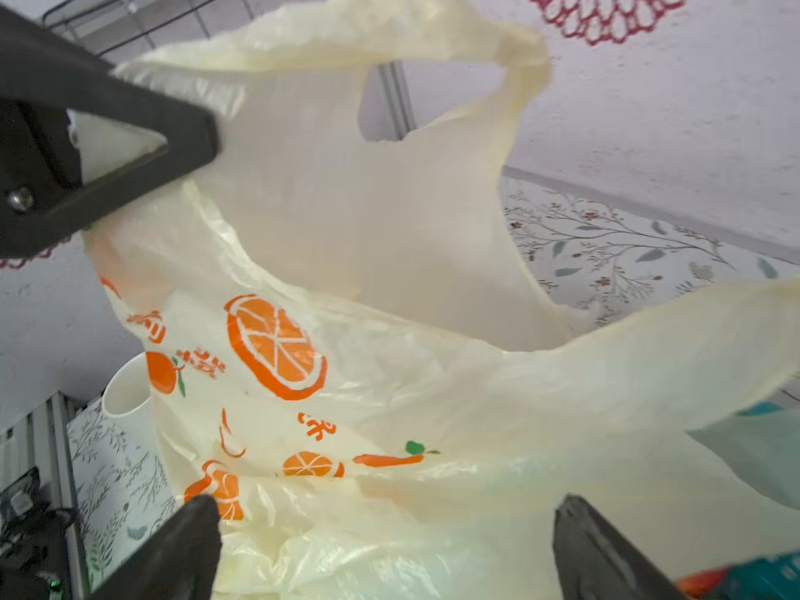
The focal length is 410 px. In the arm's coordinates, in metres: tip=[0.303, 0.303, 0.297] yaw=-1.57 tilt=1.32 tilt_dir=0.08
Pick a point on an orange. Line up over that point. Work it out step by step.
Orange: pixel (274, 349)
Going straight down, the gripper lands: below the image
Offset right in the image ≈ -0.051 m
Offset up in the image ≈ 0.070 m
Image right, in the arm's axes = (cos(yaw), sin(yaw)) = (cos(-1.57), sin(-1.57)) = (0.001, -1.000)
Image up, in the arm's axes = (-sin(yaw), cos(yaw)) = (1.000, 0.001)
Move = offset right × image right + offset up × image up = -0.051 × (0.001, -1.000) + 0.070 × (1.000, 0.001) = (0.070, 0.051) m
New position = tip + move = (0.303, 0.303) + (0.070, 0.051) = (0.373, 0.354) m
Length of the move = √(0.070² + 0.051²) = 0.087 m
Already lined up (within 0.02 m)? 0.087 ≥ 0.02, so no
